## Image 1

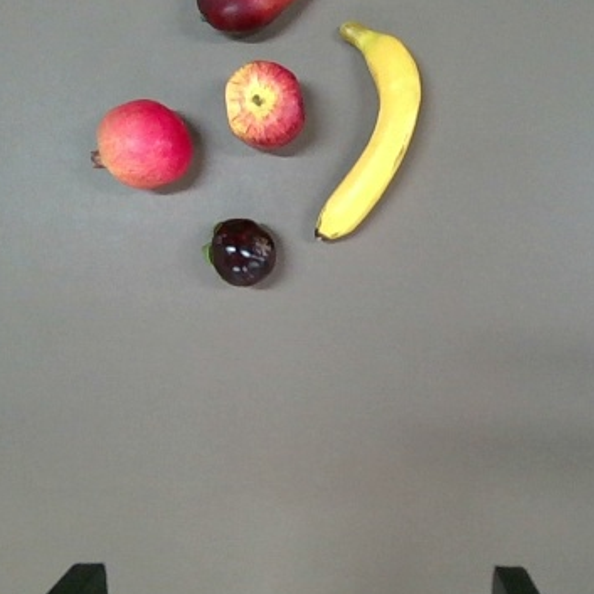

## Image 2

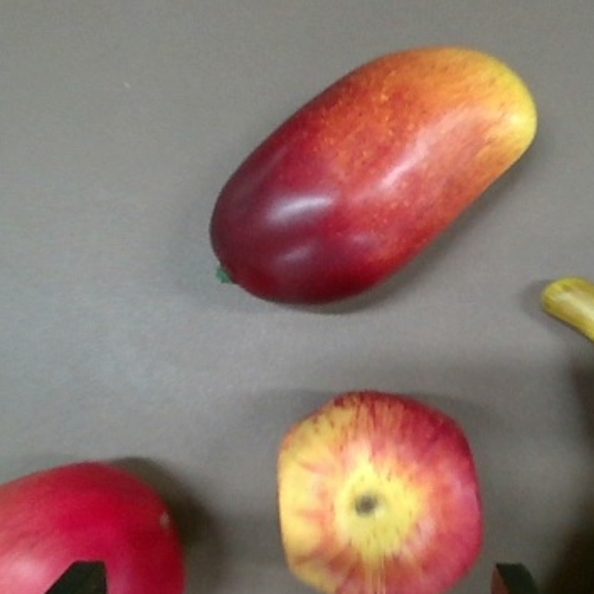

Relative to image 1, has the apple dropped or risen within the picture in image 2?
dropped
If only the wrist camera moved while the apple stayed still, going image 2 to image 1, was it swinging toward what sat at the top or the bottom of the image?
the bottom
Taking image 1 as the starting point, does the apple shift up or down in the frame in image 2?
down
